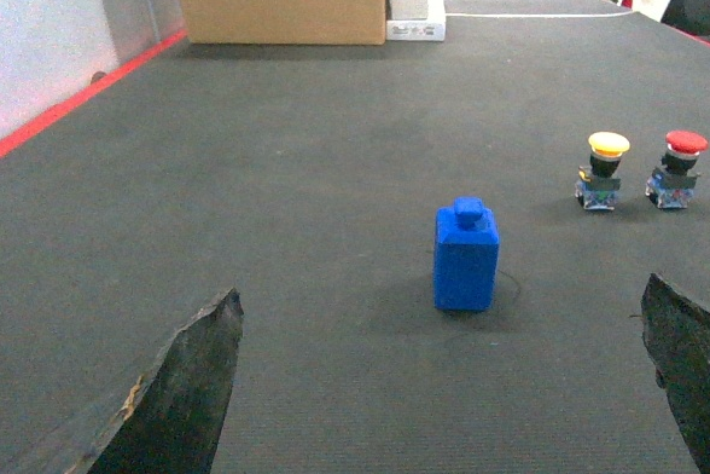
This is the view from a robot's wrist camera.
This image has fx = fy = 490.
Prompt: After a horizontal flip (left swapped with right), which half of the image would the yellow button located at (609, 144) be in, right or left?
Response: left

Prompt: From the camera's view, which side of the gripper, left or right, is opposite the side the yellow button located at (609, 144) is on?
Response: left

